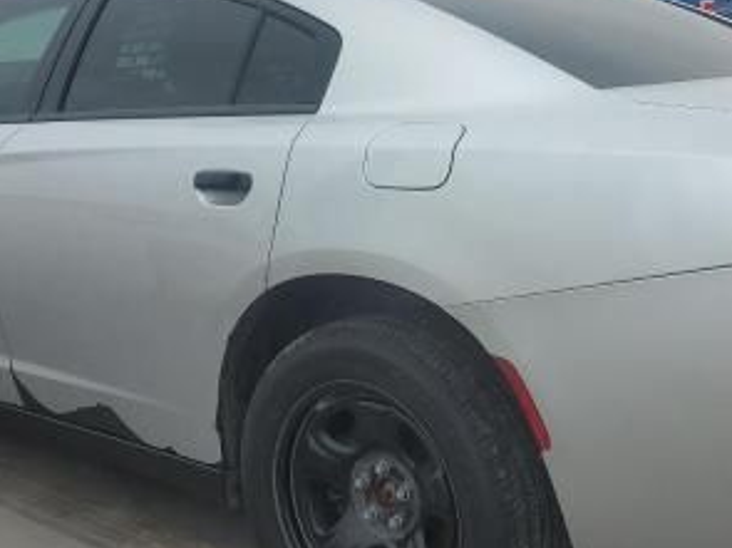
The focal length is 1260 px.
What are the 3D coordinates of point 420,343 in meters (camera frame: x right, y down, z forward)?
(0.10, 0.13, 2.32)

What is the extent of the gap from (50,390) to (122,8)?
0.97m

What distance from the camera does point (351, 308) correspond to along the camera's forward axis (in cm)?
253

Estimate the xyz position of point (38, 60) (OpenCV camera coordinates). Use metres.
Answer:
(-0.85, -0.56, 3.30)

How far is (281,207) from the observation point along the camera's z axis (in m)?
2.53

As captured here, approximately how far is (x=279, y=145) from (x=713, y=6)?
18.0 m

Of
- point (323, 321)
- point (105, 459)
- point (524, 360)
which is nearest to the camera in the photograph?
point (524, 360)

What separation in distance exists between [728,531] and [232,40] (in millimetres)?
1532

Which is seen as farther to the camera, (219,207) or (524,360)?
(219,207)

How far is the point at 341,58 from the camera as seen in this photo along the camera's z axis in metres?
2.63

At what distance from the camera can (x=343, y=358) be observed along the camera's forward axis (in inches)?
94.8

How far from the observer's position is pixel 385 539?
8.26 feet

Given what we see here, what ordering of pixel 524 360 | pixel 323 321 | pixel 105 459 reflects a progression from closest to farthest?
1. pixel 524 360
2. pixel 323 321
3. pixel 105 459

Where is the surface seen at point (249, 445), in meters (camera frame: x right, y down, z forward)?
(-0.24, 0.35, 2.63)

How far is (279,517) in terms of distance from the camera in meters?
2.62

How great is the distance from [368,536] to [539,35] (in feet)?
3.57

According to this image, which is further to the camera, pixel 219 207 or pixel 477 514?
pixel 219 207

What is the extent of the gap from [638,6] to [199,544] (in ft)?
5.81

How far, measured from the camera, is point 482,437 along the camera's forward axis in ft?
7.34

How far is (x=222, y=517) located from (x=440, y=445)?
1.25 metres

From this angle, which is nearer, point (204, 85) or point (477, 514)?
point (477, 514)

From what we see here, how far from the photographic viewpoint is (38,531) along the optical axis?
10.8 ft

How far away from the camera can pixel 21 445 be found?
153 inches
